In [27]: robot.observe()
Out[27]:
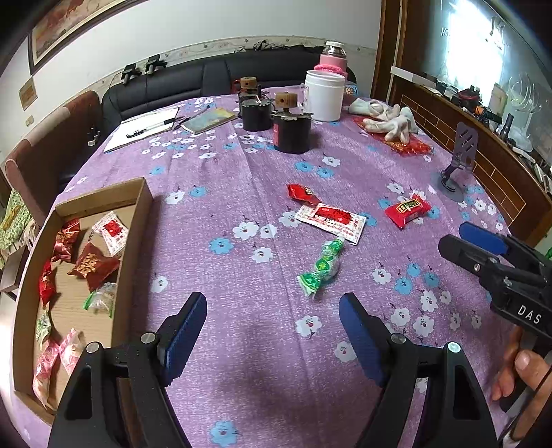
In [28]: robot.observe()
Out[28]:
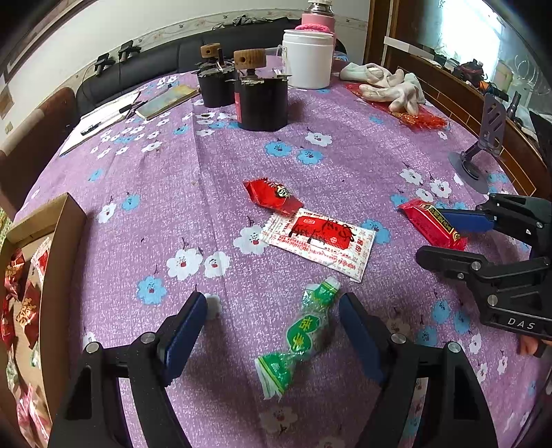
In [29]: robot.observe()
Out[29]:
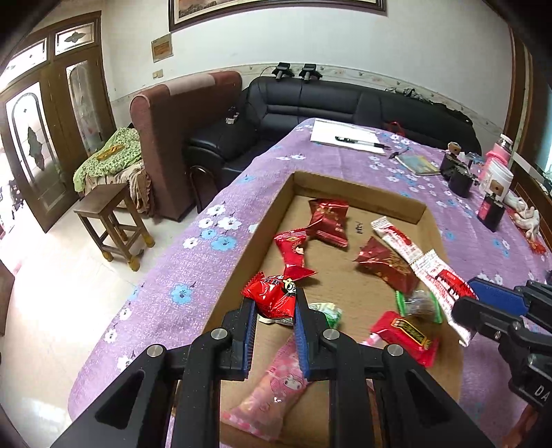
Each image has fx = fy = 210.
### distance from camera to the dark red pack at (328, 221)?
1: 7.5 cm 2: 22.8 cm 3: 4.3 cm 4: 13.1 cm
2

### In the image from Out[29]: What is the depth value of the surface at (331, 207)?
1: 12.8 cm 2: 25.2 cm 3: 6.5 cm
2

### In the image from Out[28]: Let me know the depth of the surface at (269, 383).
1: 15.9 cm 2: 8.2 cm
2

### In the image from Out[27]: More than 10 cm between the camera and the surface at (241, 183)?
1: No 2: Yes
2

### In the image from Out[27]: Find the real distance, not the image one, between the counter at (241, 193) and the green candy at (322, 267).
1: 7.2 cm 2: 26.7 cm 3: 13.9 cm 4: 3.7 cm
3

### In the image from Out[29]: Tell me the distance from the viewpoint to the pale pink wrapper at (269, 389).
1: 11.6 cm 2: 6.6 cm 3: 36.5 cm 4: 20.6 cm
1

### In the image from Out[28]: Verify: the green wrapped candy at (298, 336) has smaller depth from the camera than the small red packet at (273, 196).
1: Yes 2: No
1

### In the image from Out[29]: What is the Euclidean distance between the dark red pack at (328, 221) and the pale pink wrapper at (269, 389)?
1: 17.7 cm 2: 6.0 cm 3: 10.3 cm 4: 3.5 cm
1

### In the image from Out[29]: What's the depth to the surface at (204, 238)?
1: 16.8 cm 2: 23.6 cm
2

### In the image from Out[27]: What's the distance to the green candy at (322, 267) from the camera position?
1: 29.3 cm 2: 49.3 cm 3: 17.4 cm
3

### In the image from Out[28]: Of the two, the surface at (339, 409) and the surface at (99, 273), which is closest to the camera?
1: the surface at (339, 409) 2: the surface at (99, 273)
1

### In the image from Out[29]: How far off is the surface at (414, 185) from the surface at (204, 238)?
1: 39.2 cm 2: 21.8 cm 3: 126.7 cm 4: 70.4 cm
1

